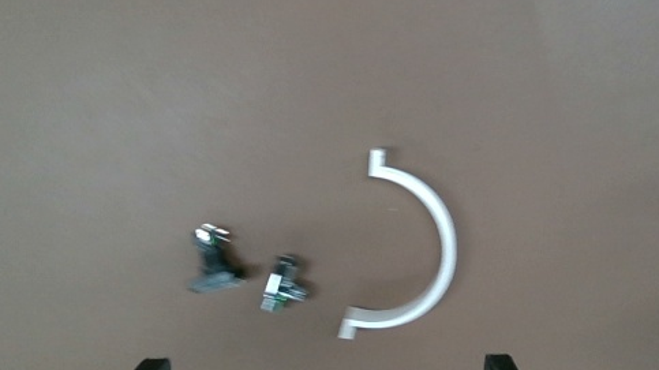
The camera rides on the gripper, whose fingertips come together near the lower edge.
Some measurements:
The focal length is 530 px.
side-to-side offset of the white curved strip seen at x=448, y=245 from fingertips
Answer:
I'd say 8.9 cm right.
Ignoring left-right and up-down, how far ahead of the fingers along the approach axis is the white curved strip seen at x=448, y=245?
Answer:
It's 33.6 cm.
